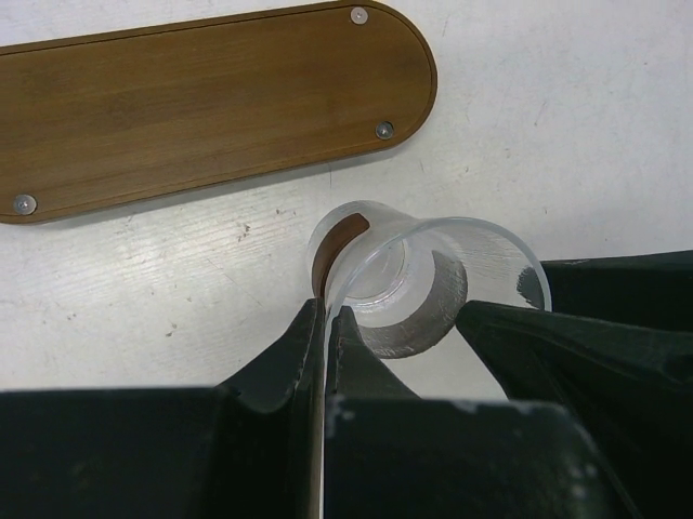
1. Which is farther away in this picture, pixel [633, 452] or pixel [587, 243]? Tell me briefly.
My answer is pixel [587, 243].
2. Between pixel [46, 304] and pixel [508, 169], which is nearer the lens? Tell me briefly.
I'd say pixel [46, 304].
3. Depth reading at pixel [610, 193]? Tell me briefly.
34.2 cm from the camera.
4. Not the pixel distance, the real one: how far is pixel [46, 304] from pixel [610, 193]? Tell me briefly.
My estimate is 41.7 cm.
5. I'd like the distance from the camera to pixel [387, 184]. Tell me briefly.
30.6 cm from the camera.
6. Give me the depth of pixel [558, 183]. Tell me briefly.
Its depth is about 33.3 cm.
